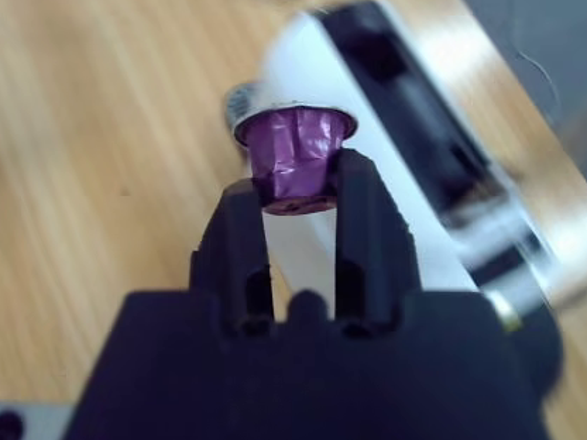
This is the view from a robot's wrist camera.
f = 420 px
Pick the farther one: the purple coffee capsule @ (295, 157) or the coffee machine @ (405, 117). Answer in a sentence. When the purple coffee capsule @ (295, 157) and the coffee machine @ (405, 117) are compared by camera distance, the farther is the coffee machine.
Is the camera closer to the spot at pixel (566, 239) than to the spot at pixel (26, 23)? No
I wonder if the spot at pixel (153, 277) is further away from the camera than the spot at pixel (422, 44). No
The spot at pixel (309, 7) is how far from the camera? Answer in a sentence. The spot at pixel (309, 7) appears at a camera distance of 20.3 inches.
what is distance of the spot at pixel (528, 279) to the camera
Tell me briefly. The spot at pixel (528, 279) sits 8.4 inches from the camera.
